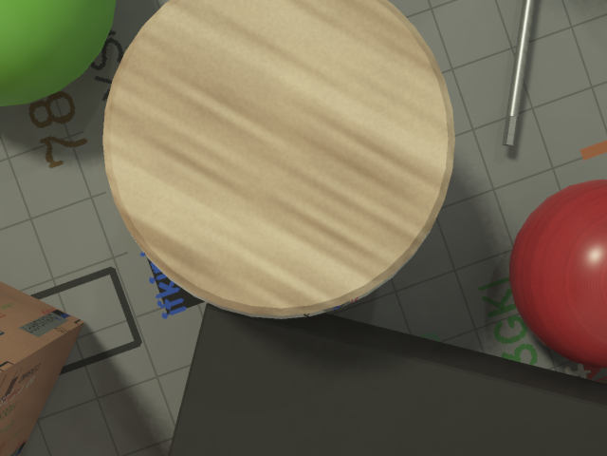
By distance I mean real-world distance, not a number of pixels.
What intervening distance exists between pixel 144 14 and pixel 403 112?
0.446 ft

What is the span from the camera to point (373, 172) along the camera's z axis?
0.566 feet

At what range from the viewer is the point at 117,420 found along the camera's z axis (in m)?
0.277

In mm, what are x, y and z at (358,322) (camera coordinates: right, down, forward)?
(19, 33, 274)

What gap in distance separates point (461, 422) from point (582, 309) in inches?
1.90

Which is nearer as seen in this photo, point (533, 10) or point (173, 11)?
point (173, 11)

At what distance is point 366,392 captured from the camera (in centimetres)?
22.8

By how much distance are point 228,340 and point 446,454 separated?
7.2 cm

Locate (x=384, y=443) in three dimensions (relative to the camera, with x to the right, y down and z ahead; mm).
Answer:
(24, 63, 229)

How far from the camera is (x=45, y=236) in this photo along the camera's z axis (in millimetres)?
275

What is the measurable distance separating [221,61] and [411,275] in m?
0.132

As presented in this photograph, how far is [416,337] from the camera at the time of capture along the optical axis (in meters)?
0.274

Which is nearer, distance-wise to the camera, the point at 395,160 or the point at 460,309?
the point at 395,160

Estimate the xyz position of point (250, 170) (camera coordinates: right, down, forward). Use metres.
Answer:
(-0.012, -0.013, 0.172)

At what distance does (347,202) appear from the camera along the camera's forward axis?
17.2 cm

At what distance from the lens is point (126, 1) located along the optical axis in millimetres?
273

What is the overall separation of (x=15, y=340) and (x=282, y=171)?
0.333ft

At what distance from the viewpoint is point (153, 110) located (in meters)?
0.171

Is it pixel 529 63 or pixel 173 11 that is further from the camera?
pixel 529 63

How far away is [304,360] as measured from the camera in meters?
0.227
